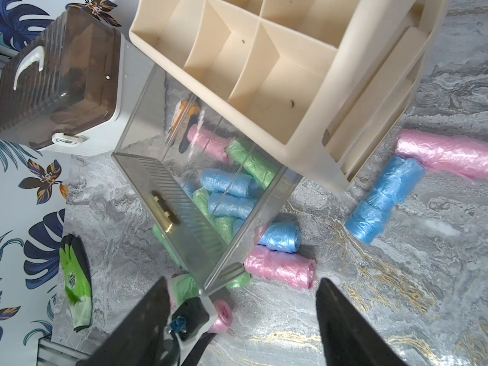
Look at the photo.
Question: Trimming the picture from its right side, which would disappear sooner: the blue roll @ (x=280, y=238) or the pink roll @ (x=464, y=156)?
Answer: the pink roll

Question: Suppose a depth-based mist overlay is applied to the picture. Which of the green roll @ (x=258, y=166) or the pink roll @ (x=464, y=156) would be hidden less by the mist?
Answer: the pink roll

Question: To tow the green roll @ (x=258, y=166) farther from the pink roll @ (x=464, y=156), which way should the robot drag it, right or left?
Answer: left

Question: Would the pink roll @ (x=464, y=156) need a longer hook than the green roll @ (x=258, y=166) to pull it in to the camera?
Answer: no

